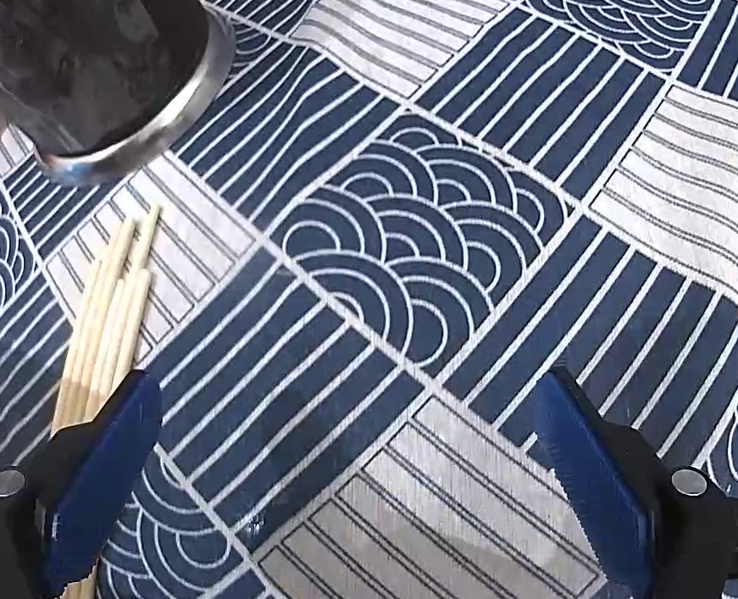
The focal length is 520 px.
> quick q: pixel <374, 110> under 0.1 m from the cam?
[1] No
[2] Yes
[1]
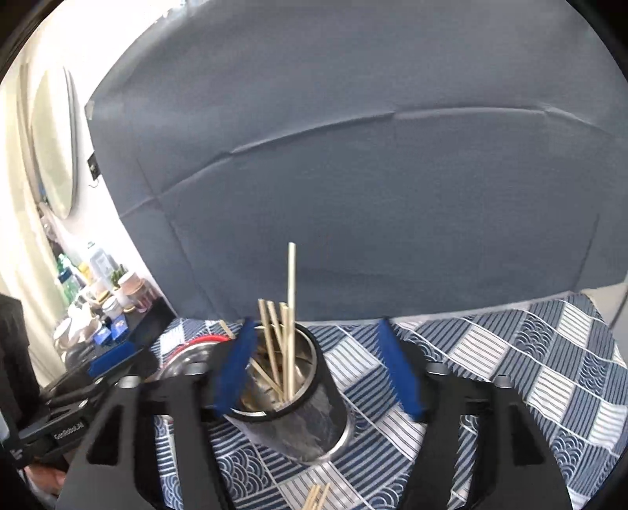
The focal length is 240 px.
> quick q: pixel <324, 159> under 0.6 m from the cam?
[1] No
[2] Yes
[2]
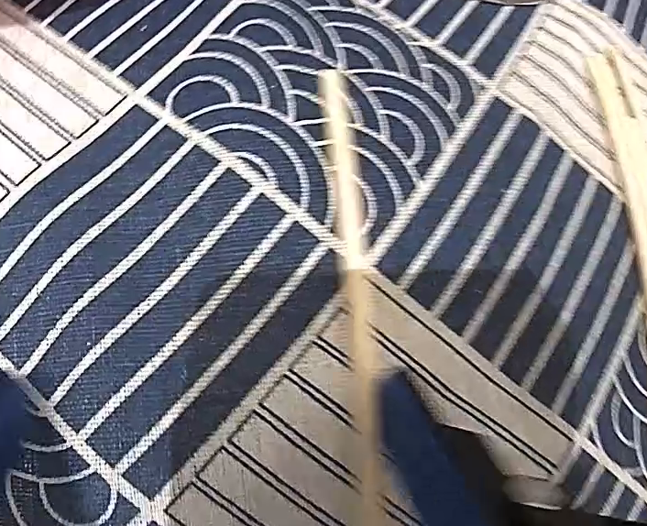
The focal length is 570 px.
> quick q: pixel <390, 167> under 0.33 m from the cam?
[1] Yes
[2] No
[1]
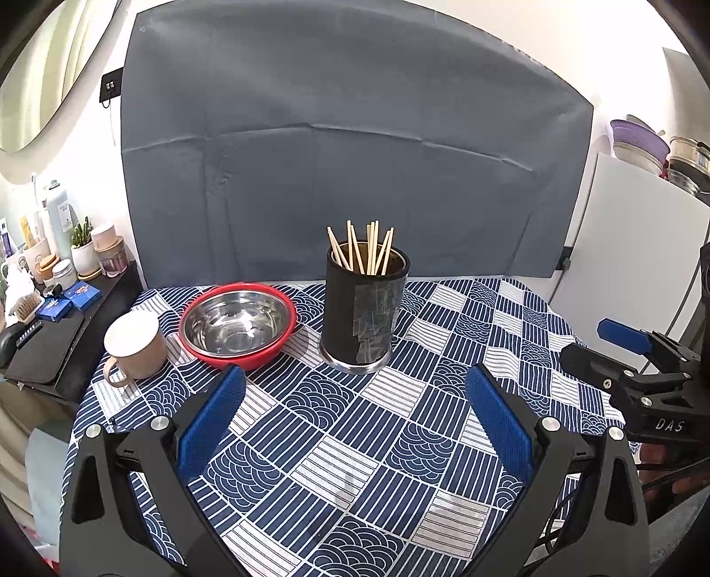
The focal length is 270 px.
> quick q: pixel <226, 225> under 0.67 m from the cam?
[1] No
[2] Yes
[2]
